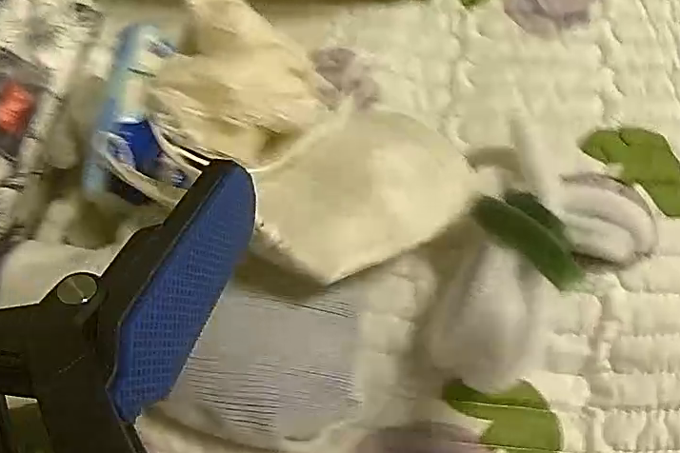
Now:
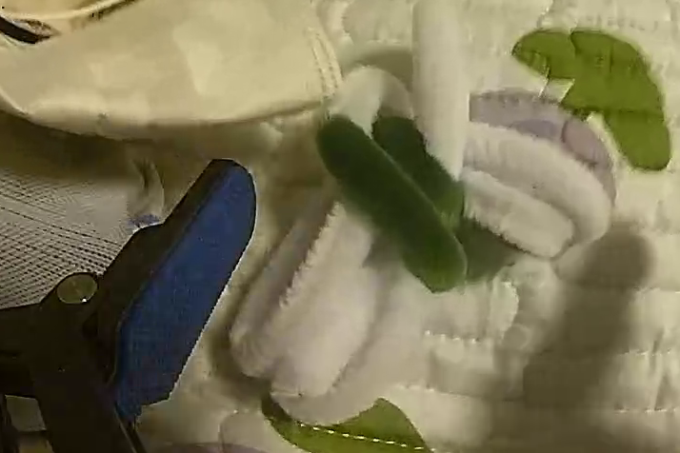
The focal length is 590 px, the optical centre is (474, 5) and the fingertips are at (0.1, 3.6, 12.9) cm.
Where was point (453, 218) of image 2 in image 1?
[564, 242]
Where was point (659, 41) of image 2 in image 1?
[677, 130]
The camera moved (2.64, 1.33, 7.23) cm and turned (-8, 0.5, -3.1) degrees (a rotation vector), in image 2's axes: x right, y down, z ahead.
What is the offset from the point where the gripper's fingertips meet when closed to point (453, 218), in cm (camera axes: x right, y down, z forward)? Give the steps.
Match in image 1: (564, 242)
Lens distortion: too large to triangulate
Estimated depth ≈ 10.2 cm
Right of the camera ≈ -0.4 cm
Down from the camera ≈ 3.9 cm
Offset = (right, down, depth) - fingertips = (-0.4, 3.9, 10.2) - (0.1, 3.6, 12.9) = (-0.5, 0.3, -2.7) cm
Between the fingers? maybe
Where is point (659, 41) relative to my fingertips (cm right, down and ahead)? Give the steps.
Match in image 1: (677, 130)
Lens distortion: too large to triangulate
Estimated depth ≈ 16.0 cm
Right of the camera ≈ 5.2 cm
Down from the camera ≈ 1.0 cm
Offset = (right, down, depth) - fingertips = (5.2, 1.0, 16.0) - (0.1, 3.6, 12.9) = (5.1, -2.6, 3.1) cm
Between the fingers? no
